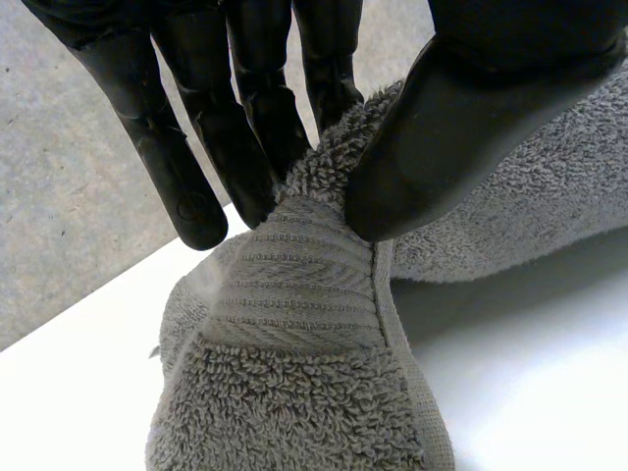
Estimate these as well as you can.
<question>I need to know: is the spot at pixel (50, 250) over 100 cm from the camera?</question>
<answer>No.</answer>
<question>Need depth of the spot at pixel (82, 369) from the camera. Tell me briefly.</question>
<answer>Depth: 41.0 cm.</answer>
<question>Is the separation between the spot at pixel (95, 335) and the camera under 100 cm?</question>
<answer>Yes.</answer>
<question>How far away from the viewer does the spot at pixel (99, 258) sit? Tell me briefly.</question>
<answer>About 60.6 cm from the camera.</answer>
<question>Say how far the spot at pixel (50, 250) is from the spot at pixel (85, 173). Tell me briefly.</question>
<answer>Somewhere around 12.7 cm.</answer>
<question>How far away from the viewer does the spot at pixel (85, 173) sit? Answer in a sentence.</question>
<answer>The depth is 58.0 cm.</answer>
<question>Depth estimate for the spot at pixel (58, 313), please. Answer in a sentence.</question>
<answer>That's 58.4 cm.</answer>
<question>Please determine how far apart the spot at pixel (77, 135) and the spot at pixel (95, 335) are. Tell me briefly.</question>
<answer>Best guess: 30.0 cm.</answer>
